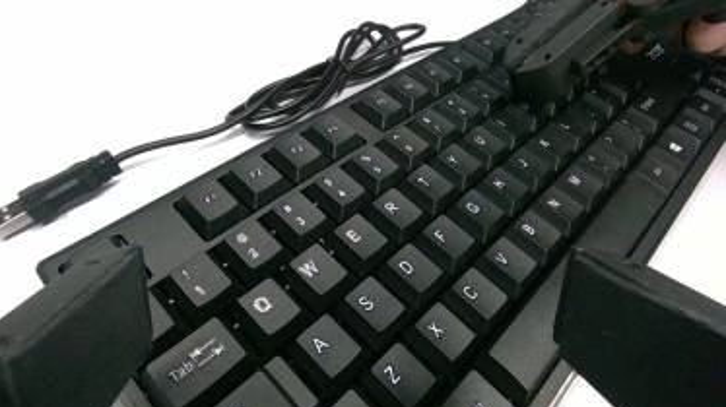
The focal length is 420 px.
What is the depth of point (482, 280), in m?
0.13
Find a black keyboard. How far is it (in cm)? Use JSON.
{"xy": [356, 254], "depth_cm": 13.3}
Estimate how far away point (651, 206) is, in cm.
16.5
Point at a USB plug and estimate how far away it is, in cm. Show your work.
Pixel: (49, 194)
Opposite edges: (46, 180), (61, 210)
Span in the image = √((61 − 46)² + (210 − 180)²) = 34 px
True span ≈ 1.2 cm
Depth = focal length × true span / span in the image = 420 × 1.2 / 34 = 14.8 cm
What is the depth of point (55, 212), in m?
0.15
